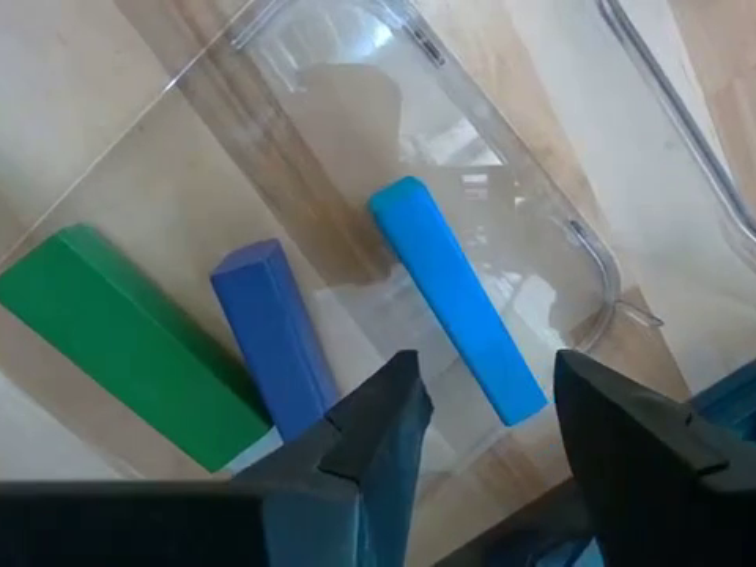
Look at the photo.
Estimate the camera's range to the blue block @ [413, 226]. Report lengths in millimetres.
It's 128 millimetres away.
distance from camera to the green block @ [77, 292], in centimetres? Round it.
The green block @ [77, 292] sits about 13 centimetres away.
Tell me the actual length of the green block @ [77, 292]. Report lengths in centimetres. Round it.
It's 7 centimetres long.
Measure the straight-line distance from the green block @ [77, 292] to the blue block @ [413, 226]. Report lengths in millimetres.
~85 millimetres
